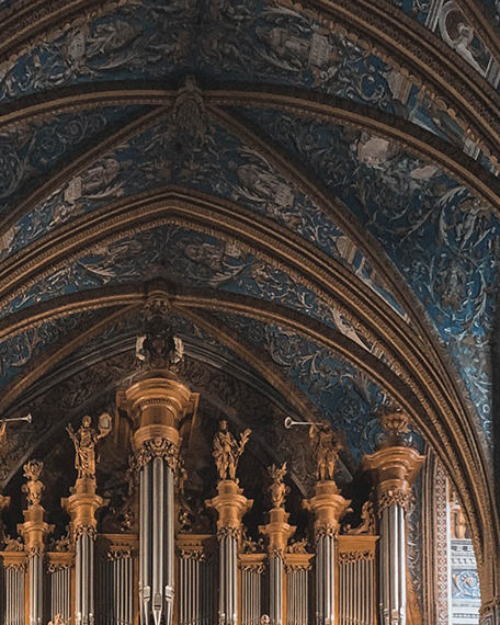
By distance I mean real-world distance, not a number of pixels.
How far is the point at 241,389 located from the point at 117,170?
6955 mm

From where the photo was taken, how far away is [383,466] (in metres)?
38.3

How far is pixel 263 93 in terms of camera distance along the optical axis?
3191 cm

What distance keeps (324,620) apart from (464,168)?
10.0m

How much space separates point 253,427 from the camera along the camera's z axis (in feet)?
131

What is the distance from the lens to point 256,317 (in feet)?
126

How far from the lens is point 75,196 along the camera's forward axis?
3454 cm

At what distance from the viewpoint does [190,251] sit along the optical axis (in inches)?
1463

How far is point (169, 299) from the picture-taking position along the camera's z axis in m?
38.1

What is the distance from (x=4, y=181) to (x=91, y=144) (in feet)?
4.24

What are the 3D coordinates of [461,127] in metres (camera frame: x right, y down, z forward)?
(2.53, -2.22, 29.43)

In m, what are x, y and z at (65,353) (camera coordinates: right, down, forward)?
(-2.99, 0.67, 39.34)

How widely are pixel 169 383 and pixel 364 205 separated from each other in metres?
5.26

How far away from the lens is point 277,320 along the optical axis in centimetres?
3796

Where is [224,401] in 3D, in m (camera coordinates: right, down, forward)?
(-0.43, 1.48, 40.22)

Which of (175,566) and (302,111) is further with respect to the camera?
(175,566)

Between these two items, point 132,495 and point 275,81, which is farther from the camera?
point 132,495

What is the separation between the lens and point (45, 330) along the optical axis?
3899cm

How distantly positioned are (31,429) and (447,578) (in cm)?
715

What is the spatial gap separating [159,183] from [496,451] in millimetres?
6118
